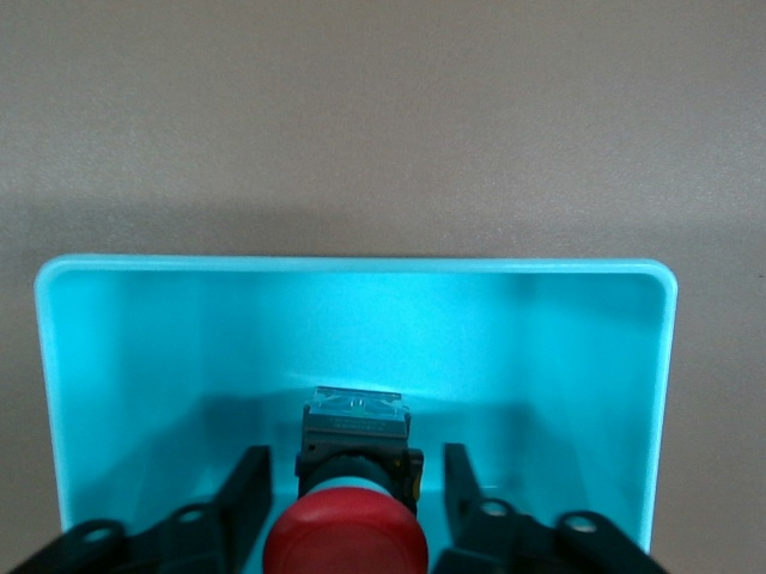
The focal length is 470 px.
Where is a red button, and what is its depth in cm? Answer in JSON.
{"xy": [347, 529], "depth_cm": 11.1}
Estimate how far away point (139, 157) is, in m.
0.166
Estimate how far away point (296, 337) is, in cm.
18.3
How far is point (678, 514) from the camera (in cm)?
20.1
